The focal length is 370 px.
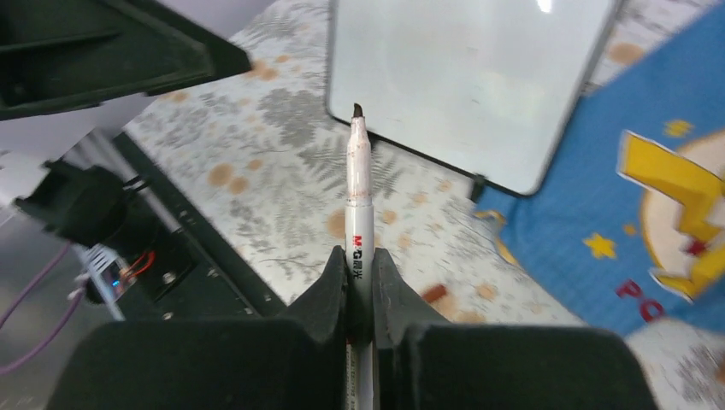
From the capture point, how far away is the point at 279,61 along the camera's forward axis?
0.629 meters

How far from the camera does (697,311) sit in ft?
1.012

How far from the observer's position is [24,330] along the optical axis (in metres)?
0.487

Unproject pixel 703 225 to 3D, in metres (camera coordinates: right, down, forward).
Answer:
(0.320, 0.015, 0.347)

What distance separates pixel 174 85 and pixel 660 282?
40.3cm

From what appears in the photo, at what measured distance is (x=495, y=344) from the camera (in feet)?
0.107

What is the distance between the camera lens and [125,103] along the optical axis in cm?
67.7

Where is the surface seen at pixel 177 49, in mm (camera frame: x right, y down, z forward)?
(-80, -68, 156)

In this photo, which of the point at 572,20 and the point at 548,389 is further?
the point at 572,20

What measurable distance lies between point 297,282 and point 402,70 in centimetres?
27.0

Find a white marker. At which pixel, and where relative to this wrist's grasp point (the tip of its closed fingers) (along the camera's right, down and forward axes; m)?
(357,170), offset (-0.002, -0.031, -0.028)

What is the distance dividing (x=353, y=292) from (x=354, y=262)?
25 mm

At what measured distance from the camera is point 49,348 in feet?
1.527

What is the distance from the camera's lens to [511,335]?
3.3cm

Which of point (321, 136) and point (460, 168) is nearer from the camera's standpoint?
point (460, 168)

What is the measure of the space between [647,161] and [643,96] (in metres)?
0.090

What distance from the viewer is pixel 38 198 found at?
37.9 centimetres
